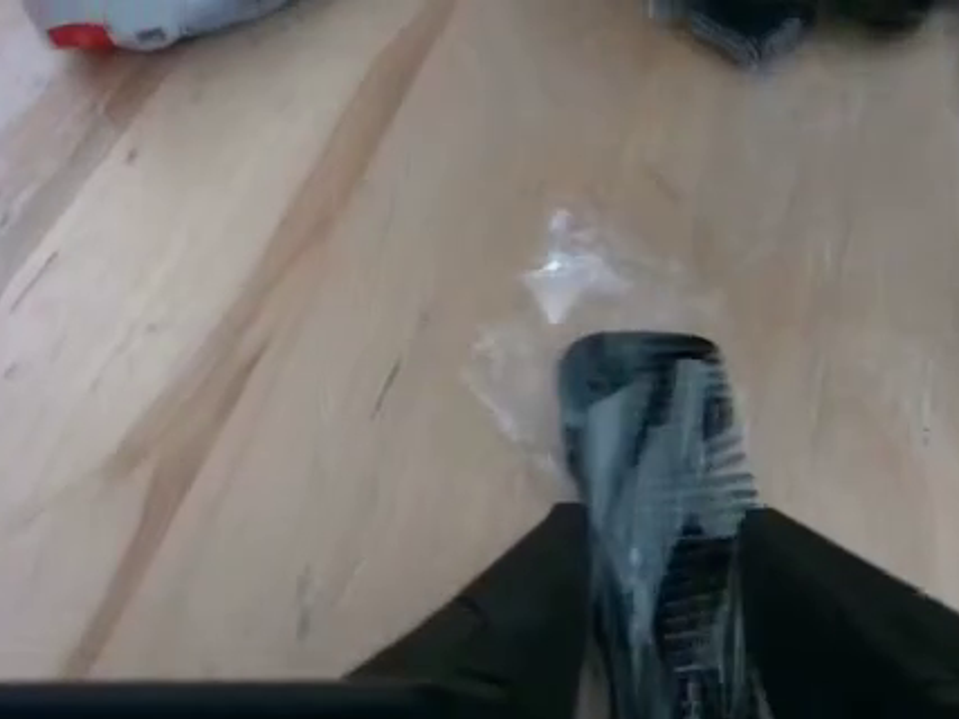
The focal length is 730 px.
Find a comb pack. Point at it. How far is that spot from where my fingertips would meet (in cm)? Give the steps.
Where the fingertips would meet: at (656, 533), depth ≈ 10.9 cm
Comb pack: at (650, 459), depth ≈ 9.4 cm
Forward = object depth - fingertip depth = 9.4 - 10.9 = -1.5 cm
Right of the fingertips ≈ -0.2 cm
Down from the fingertips ≈ -1.2 cm
Total distance = √(forward² + right² + down²) = √((-1.5)² + (-0.2)² + (-1.2)²) = 1.9 cm
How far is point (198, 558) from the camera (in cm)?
9.1
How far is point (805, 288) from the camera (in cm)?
11.3
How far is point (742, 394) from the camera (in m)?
0.105
